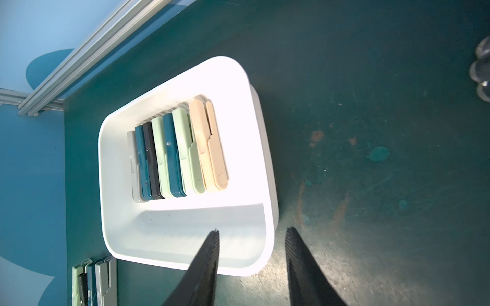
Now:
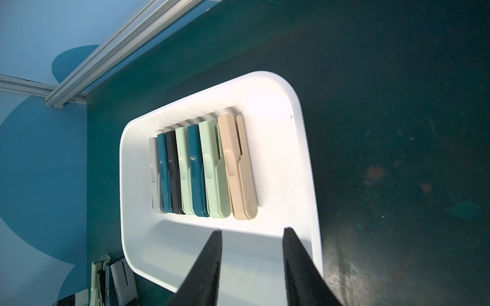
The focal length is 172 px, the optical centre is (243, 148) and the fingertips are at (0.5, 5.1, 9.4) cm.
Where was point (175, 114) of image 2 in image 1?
[150, 105]
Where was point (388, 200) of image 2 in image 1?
[327, 156]
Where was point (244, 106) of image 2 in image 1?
[209, 92]
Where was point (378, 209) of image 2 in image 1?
[320, 165]
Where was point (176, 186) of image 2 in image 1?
[154, 173]
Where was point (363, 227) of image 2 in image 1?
[311, 181]
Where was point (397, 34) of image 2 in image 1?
[326, 25]
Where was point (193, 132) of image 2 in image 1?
[167, 120]
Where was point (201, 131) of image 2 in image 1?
[175, 118]
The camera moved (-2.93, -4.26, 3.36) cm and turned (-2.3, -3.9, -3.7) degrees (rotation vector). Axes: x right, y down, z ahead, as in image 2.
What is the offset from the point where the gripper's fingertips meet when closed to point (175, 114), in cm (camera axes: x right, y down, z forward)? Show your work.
Match in image 1: (150, 105)
Lens distortion: small
Corrected for the turn = (150, 105) rotated by (2.3, 3.9, 3.7) degrees = (167, 94)
Shift in y = 94 - 114 = -20 px
Pixels from centre = 94 - 148 = -54 px
Depth = (focal length · move down - pixels from centre · move ahead) / shift = (172 · (-4.26) - (-54) · 3.36) / (-20) = (-732.72 - (-181.44)) / (-20) = -551.28 / (-20) = 27.6 cm
Right of the camera ≈ -11.0 cm
Down from the camera ≈ -5.1 cm
From the fingertips = (right, down, depth) - fingertips = (-11.0, -5.1, 27.6) - (0.5, 5.1, 9.4) = (-11.5, -10.2, 18.2) cm
Is that point where the fingertips would close? no
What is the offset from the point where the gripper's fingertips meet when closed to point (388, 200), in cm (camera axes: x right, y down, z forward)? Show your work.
Match in image 1: (327, 156)
Lens distortion: small
Corrected for the turn = (327, 156) rotated by (2.3, 3.9, 3.7) degrees = (341, 155)
Shift in x = 341 - 388 = -47 px
Pixels from centre = 341 - 243 = 98 px
Depth = (focal length · move right - pixels from centre · move ahead) / shift = (172 · (-2.93) - 98 · 3.36) / (-47) = (-503.96 - 329.28) / (-47) = -833.24 / (-47) = 17.7 cm
Right of the camera ≈ 14.9 cm
Down from the camera ≈ 5.1 cm
From the fingertips = (right, down, depth) - fingertips = (14.9, 5.1, 17.7) - (0.5, 5.1, 9.4) = (14.4, 0.0, 8.3) cm
Is that point where the fingertips would close? no
